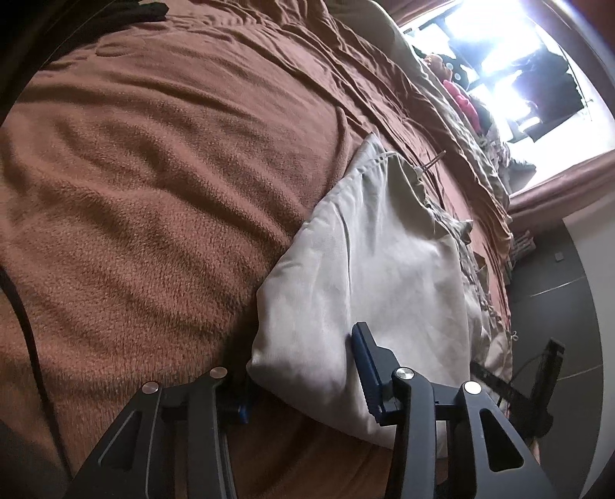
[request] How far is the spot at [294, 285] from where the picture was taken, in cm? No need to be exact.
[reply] about 11cm
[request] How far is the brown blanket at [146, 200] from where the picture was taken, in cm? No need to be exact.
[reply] about 9cm
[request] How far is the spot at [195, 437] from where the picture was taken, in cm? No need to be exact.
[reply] about 5cm
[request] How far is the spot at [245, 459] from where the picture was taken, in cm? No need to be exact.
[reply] about 8cm
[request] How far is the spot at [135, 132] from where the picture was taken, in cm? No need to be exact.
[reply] about 10cm
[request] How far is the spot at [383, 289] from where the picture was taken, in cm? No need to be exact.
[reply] about 17cm
